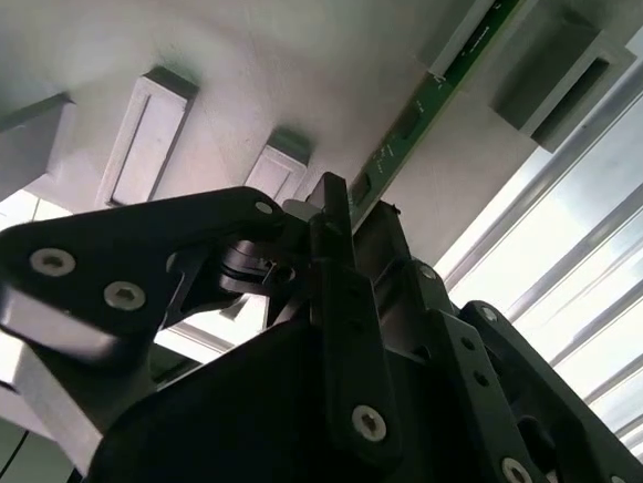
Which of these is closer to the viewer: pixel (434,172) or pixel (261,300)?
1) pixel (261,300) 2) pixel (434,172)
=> 2) pixel (434,172)
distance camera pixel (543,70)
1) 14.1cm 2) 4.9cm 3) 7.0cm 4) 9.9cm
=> 1) 14.1cm
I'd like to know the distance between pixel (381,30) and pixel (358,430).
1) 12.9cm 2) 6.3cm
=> 1) 12.9cm
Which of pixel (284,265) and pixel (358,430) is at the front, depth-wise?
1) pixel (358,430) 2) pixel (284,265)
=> 1) pixel (358,430)
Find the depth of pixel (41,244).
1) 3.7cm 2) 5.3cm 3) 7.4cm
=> 3) 7.4cm
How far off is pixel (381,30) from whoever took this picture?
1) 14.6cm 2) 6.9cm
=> 1) 14.6cm
